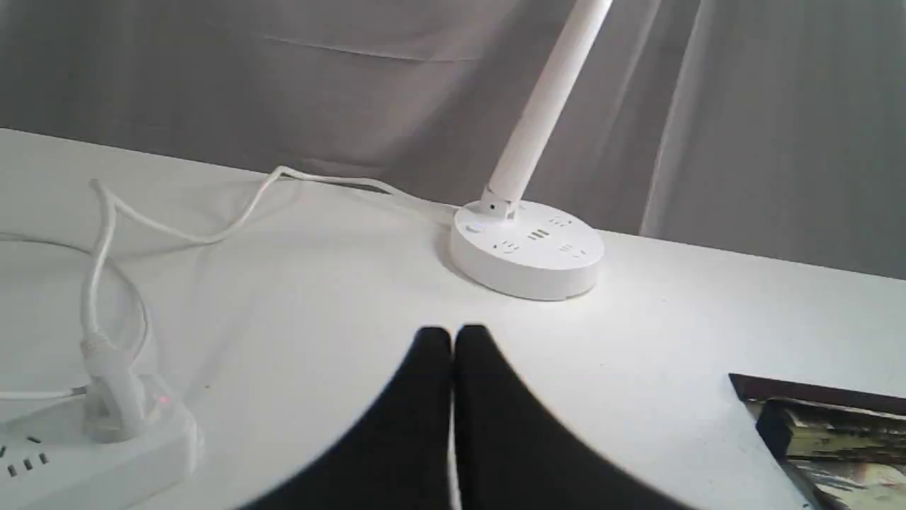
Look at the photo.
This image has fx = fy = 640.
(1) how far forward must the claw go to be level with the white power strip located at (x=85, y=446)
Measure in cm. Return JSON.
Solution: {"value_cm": 14.8}
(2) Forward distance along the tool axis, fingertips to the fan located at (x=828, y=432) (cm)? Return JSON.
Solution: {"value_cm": 24.4}
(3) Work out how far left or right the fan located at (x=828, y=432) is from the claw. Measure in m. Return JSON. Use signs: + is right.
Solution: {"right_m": 0.254}
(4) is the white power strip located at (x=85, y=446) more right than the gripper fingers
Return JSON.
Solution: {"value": false}
